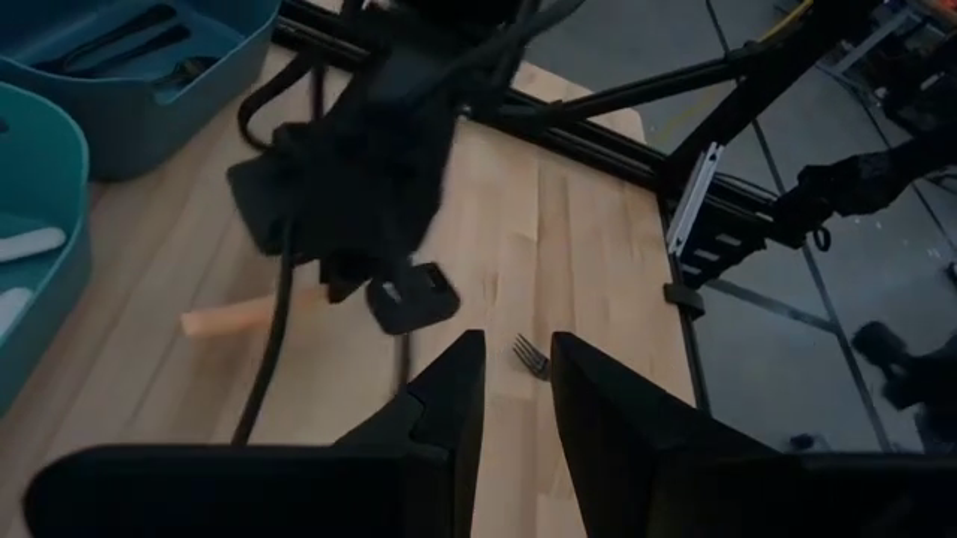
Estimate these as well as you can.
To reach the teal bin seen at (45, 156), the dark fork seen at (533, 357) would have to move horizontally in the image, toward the left.
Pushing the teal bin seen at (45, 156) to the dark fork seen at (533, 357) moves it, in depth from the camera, farther
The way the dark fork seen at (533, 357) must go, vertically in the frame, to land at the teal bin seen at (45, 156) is up.
